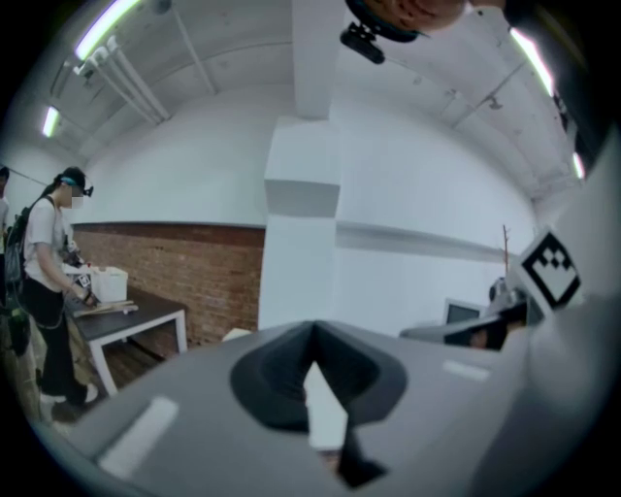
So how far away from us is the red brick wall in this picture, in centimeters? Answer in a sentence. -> Its depth is about 97.1 centimetres.
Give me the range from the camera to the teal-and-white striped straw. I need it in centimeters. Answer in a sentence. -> No teal-and-white striped straw in view, so I can't say.
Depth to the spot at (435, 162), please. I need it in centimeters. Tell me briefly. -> Approximately 102.0 centimetres.
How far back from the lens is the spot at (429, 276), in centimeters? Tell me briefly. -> Estimated at 101.8 centimetres.
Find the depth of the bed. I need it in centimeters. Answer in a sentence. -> This photo doesn't show any bed.
